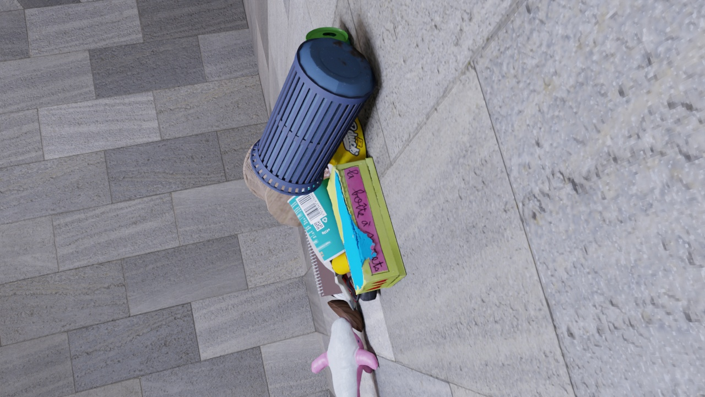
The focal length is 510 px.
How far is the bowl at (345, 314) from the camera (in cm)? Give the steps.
Opposite edges: (330, 300), (364, 328)
Physical size ≈ 11.7 cm
Apparent size = √((364 − 330)² + (328 − 300)²) = 44 px
Depth = focal length × physical size / apparent size = 510 × 11.7 / 44 = 135.6 cm
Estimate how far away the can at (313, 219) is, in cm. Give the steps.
Opposite edges: (296, 195), (331, 260)
Physical size ≈ 14.8 cm
Apparent size = √((331 − 296)² + (260 − 195)²) = 74 px
Depth = focal length × physical size / apparent size = 510 × 14.8 / 74 = 102.0 cm
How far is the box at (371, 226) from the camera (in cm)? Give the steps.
Opposite edges: (349, 162), (382, 288)
Physical size ≈ 23.4 cm
Apparent size = √((382 − 349)² + (288 − 162)²) = 130 px
Depth = focal length × physical size / apparent size = 510 × 23.4 / 130 = 91.8 cm
